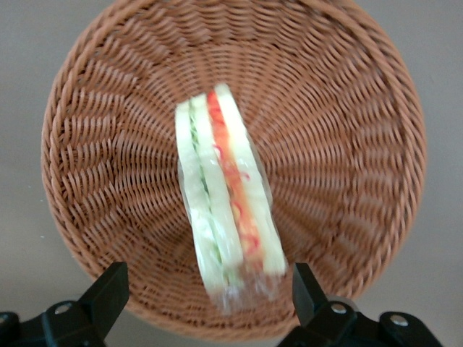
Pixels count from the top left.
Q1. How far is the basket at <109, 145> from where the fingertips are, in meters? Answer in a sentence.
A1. The distance from the fingertips to the basket at <109, 145> is 0.151 meters.

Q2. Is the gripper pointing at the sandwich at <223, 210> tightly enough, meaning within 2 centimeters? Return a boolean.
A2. False

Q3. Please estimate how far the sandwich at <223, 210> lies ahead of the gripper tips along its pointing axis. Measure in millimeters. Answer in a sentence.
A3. The forward offset of the sandwich at <223, 210> from the gripper's fingertips along the gripper's axis is 10 millimeters.

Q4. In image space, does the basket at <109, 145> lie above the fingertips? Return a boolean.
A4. True.

